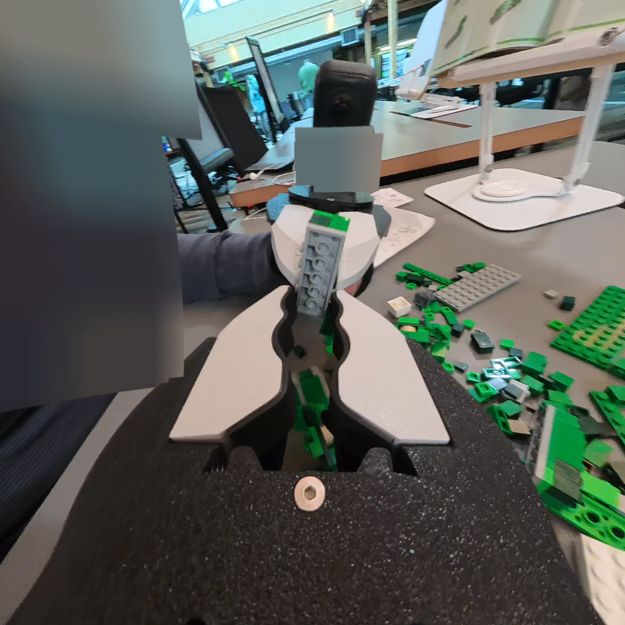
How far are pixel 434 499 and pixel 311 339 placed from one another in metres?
0.214

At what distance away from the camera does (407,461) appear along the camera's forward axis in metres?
0.060

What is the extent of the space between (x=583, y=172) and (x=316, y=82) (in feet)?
1.261

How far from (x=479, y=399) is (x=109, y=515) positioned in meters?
0.193

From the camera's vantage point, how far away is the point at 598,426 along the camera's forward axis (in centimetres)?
14.7

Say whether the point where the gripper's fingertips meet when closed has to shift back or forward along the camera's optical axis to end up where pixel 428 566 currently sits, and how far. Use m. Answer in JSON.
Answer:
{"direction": "back", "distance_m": 0.102}

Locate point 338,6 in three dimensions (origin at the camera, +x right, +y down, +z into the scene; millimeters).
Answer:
(470, -5496, 4702)

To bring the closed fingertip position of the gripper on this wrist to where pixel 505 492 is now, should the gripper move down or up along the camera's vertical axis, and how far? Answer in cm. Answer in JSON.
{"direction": "down", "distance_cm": 4.6}

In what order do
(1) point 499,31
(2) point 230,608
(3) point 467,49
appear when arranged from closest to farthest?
1. (2) point 230,608
2. (1) point 499,31
3. (3) point 467,49

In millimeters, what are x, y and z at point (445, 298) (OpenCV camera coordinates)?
(129, -13, 254)

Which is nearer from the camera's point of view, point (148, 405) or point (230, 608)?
point (230, 608)

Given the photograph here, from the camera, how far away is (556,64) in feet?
0.924

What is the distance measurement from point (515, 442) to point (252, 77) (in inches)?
259.56

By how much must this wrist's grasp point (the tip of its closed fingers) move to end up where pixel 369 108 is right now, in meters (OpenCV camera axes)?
(0.041, -0.139, 0.048)

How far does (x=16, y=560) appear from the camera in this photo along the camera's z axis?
16.5cm

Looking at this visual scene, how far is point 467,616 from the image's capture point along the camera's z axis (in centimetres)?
3.7

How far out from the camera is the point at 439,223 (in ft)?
1.288

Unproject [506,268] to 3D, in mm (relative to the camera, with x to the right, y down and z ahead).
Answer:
(208, -48, 280)

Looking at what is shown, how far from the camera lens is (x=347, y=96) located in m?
0.186

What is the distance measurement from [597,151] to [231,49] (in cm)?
670.7

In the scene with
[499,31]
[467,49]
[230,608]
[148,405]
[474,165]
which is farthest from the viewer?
[474,165]

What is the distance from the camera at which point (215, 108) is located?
2.783ft

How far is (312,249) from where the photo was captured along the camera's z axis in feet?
0.390

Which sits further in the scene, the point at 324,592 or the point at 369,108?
the point at 369,108

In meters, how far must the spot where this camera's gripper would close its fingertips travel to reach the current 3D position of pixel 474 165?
0.640

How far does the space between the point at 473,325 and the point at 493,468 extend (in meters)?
0.200

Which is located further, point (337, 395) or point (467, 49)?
point (467, 49)
